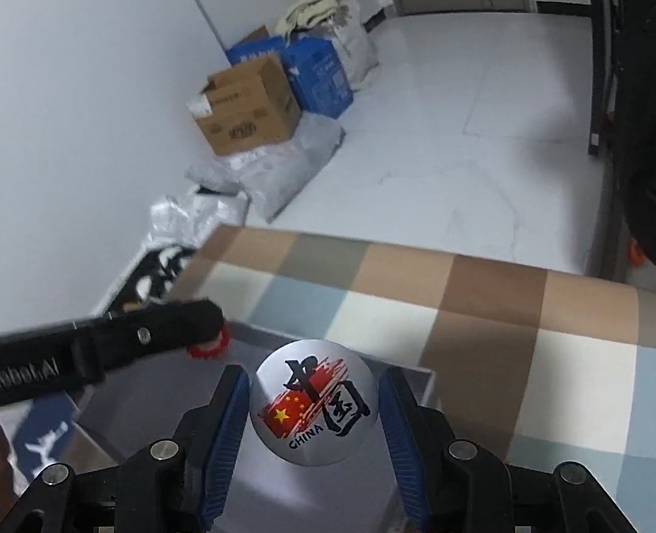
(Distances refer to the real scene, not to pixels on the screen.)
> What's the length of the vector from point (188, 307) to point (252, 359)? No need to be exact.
7 centimeters
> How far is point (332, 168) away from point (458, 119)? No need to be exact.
43 centimeters
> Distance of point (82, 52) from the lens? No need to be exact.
73 centimeters
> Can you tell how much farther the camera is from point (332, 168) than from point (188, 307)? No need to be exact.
96 centimeters
